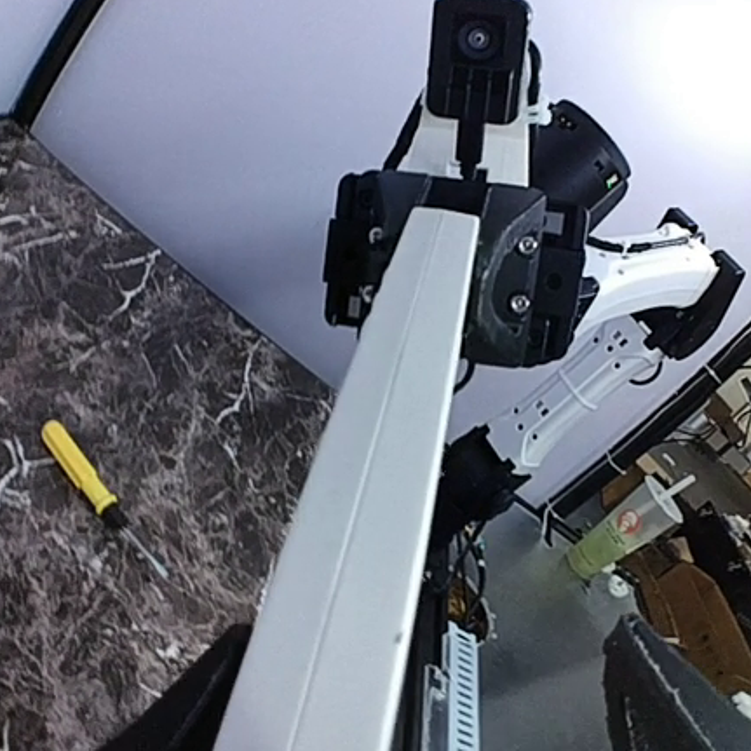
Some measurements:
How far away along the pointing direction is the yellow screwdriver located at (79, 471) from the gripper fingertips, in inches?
10 in.
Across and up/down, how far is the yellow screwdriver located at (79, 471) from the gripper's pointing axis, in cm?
Left 26 cm, down 16 cm.
